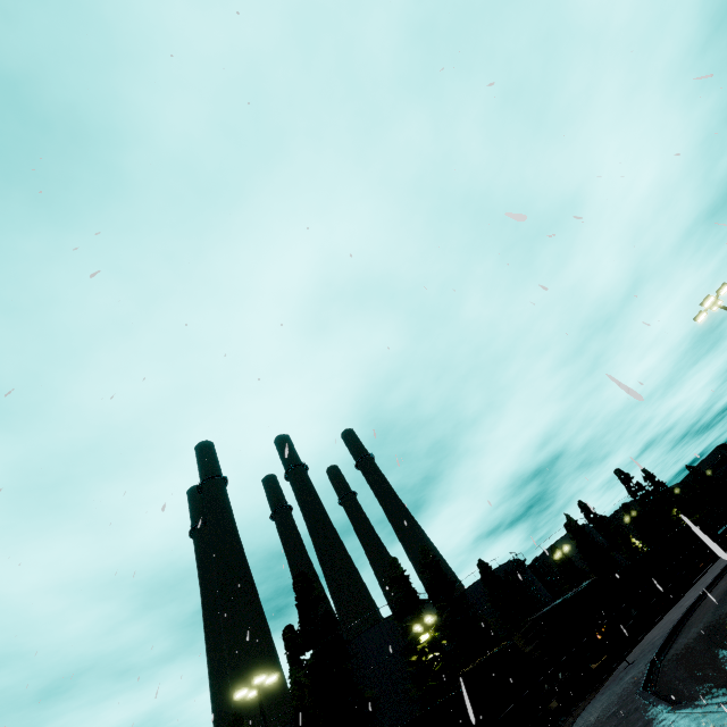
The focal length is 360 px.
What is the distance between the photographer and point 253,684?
68.8 feet

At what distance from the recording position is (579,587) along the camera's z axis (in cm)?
3238

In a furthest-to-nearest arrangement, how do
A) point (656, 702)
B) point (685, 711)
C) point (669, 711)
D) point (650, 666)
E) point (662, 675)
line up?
point (650, 666), point (662, 675), point (656, 702), point (669, 711), point (685, 711)

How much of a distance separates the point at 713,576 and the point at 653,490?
60994mm

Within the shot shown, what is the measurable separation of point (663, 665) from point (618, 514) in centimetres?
6976

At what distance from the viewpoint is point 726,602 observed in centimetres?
2027

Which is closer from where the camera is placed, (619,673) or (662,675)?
(662,675)

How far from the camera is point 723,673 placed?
11531 millimetres

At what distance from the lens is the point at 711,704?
354 inches

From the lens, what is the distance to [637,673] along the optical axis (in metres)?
19.3

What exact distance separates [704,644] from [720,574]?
805 inches

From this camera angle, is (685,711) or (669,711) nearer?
(685,711)

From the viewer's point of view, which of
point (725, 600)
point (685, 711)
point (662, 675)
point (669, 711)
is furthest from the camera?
point (725, 600)

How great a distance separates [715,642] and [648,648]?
11.3 metres

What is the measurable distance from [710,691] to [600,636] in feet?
55.1

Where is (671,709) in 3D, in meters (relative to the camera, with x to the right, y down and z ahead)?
(9.11, 10.21, 10.73)

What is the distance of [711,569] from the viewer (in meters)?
37.0

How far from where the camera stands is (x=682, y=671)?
588 inches

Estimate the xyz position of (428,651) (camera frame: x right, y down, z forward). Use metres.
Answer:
(5.81, 25.60, 32.31)

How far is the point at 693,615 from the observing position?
24.0 meters

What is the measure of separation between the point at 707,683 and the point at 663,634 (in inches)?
638

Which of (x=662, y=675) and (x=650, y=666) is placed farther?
(x=650, y=666)

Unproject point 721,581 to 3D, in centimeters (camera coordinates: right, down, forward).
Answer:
(2742, 1664, 2781)
